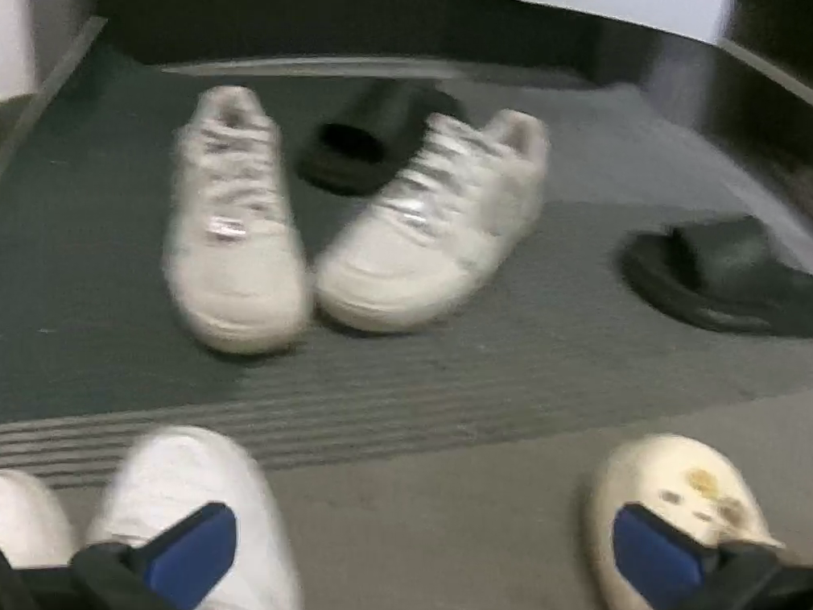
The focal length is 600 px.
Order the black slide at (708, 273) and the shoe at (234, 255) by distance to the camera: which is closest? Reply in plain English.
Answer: The black slide at (708, 273) and the shoe at (234, 255) differ in depth, and the closer of them is the shoe.
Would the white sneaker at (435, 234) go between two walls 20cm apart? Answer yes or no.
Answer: Yes.
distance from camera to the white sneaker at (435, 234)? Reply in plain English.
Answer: Looking through the camera, the white sneaker at (435, 234) is about 45.3cm away.
